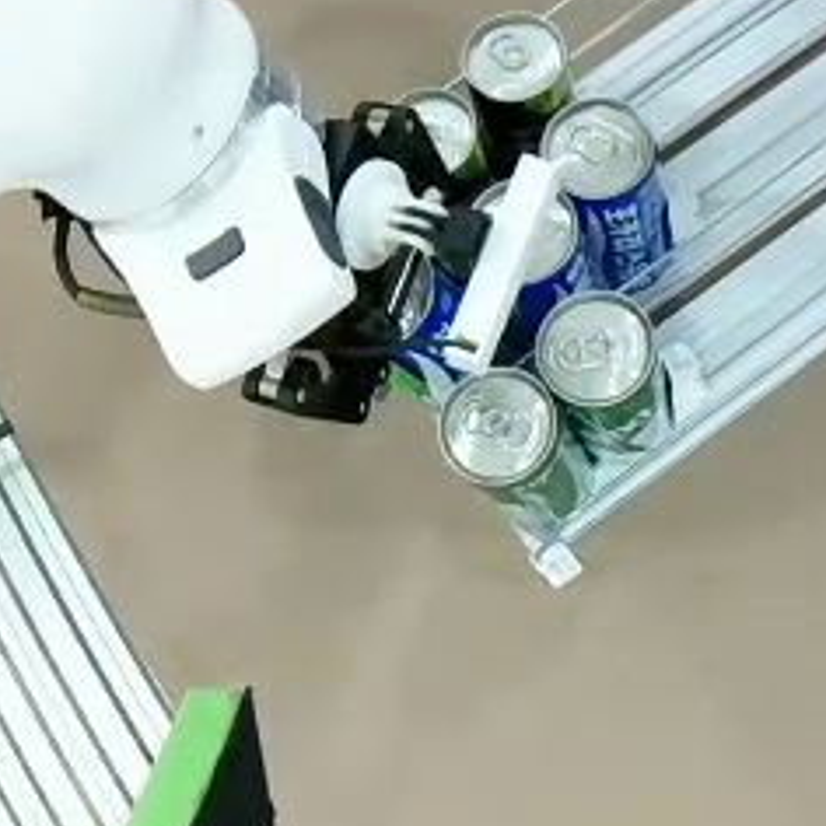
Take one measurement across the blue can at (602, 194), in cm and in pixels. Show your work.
Physical size ~ 4.0 cm
Opposite edges: (574, 207), (654, 172)
Apparent size = sqrt((654 - 574)**2 + (207 - 172)**2) = 87 px
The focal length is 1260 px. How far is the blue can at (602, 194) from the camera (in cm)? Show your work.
Depth = focal length * physical size / apparent size = 1260 * 4.0 / 87 = 57.9 cm
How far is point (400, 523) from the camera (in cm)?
68.0
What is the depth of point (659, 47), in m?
0.727
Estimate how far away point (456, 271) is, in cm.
43.7
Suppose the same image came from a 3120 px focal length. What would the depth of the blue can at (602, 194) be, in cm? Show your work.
Depth = focal length * physical size / apparent size = 3120 * 4.0 / 87 = 143.4 cm
